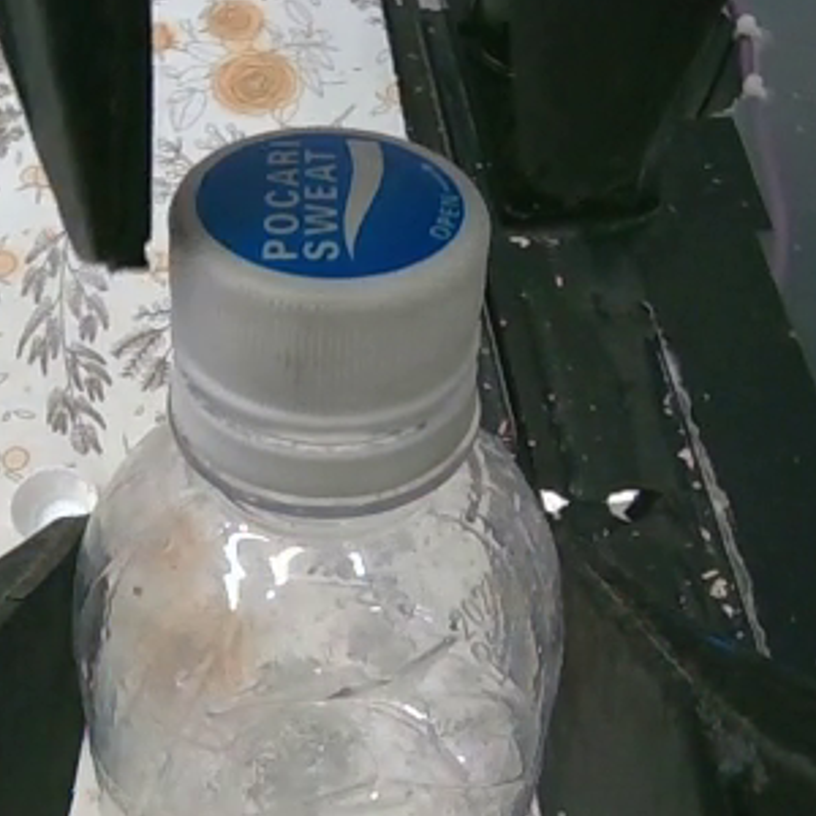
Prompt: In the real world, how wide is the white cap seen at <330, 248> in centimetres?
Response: 2.8 centimetres

